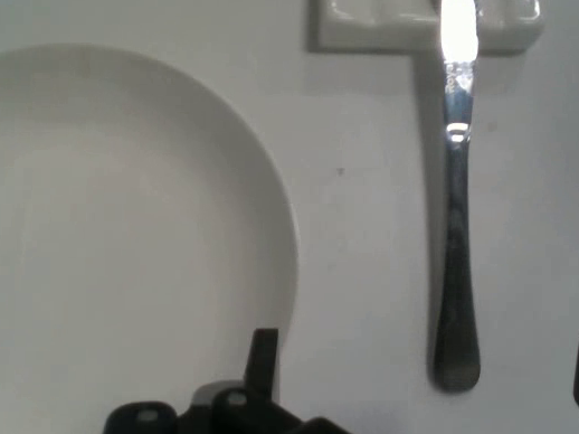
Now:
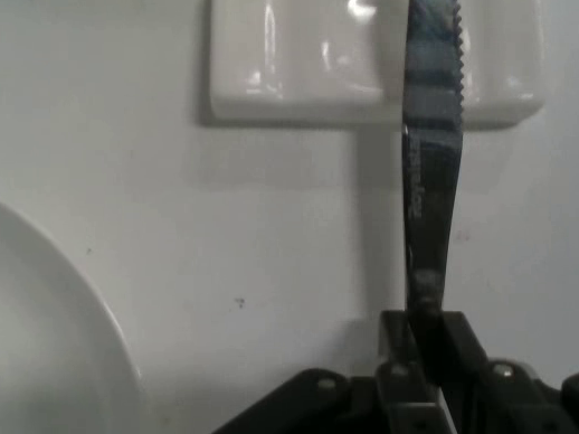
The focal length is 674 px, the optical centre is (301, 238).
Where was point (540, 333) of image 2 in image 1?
[551, 194]
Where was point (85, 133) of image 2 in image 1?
[230, 58]
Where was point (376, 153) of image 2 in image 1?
[429, 72]
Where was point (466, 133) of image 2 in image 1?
[490, 59]
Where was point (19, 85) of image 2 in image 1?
[185, 26]
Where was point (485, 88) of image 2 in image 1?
[504, 18]
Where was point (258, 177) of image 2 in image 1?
[349, 87]
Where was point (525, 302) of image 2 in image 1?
[540, 173]
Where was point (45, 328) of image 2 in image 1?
[211, 182]
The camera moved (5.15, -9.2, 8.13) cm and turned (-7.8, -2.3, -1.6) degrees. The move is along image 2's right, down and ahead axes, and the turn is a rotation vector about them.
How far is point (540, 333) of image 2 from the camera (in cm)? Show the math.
In image 1: (551, 194)
Lens distortion: small
Corrected for the turn = (551, 194) rotated by (7.8, 2.3, 1.6) degrees = (590, 107)
Shift in y = 107 - 333 = -226 px
Pixels from centre = 107 - 238 = -131 px
Depth = (focal length * move down - pixels from centre * move ahead) / shift = (674 * (-9.2) - (-131) * 8.13) / (-226) = (-6200.8 - (-1065.03)) / (-226) = -5135.77 / (-226) = 22.7 cm
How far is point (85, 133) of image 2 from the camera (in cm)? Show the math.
In image 1: (230, 58)
Lens distortion: small
Corrected for the turn = (230, 58) rotated by (7.8, 2.3, 1.6) degrees = (261, -46)
Shift in y = -46 - 133 = -179 px
Pixels from centre = -46 - 238 = -284 px
Depth = (focal length * move down - pixels from centre * move ahead) / shift = (674 * (-9.2) - (-284) * 8.13) / (-179) = (-6200.8 - (-2308.92)) / (-179) = -3891.88 / (-179) = 21.7 cm
